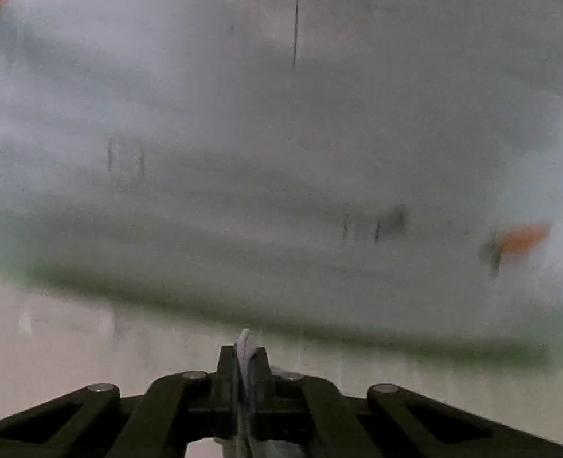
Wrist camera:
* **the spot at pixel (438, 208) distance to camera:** 32.6 centimeters
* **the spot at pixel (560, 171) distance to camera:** 30.6 centimeters
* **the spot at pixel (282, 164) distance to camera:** 31.7 centimeters
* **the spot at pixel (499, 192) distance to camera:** 31.8 centimeters
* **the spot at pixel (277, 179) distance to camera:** 32.2 centimeters
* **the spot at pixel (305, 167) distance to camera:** 31.8 centimeters
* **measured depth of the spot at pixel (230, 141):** 31.0 centimeters
